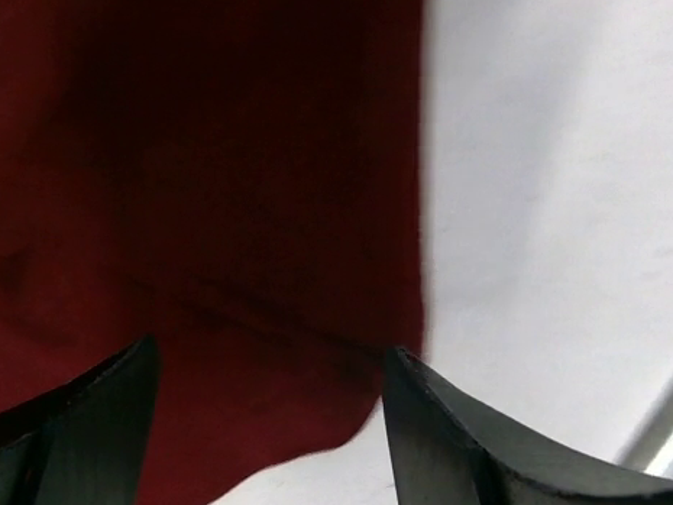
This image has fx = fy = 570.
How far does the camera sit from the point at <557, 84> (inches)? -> Maybe 5.9 inches.
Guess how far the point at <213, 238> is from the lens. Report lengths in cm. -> Depth: 14.6 centimetres.
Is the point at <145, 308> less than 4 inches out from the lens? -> No
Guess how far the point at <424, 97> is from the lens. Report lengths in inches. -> Approximately 5.7 inches.
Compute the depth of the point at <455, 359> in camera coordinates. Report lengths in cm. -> It's 17.5 centimetres away.
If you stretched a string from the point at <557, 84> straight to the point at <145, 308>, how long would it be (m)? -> roughly 0.122 metres
